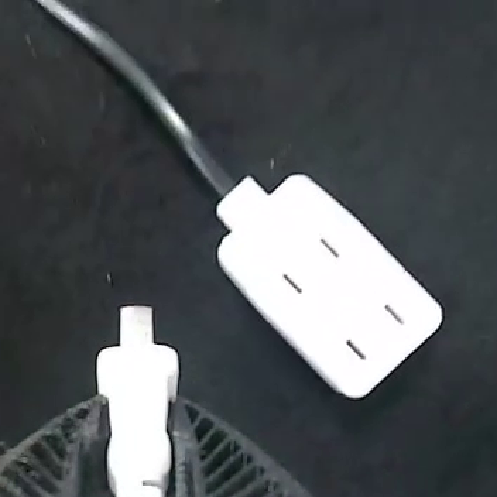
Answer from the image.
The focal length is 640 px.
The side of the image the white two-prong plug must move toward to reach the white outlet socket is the right.
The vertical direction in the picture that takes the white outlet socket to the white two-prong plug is down.
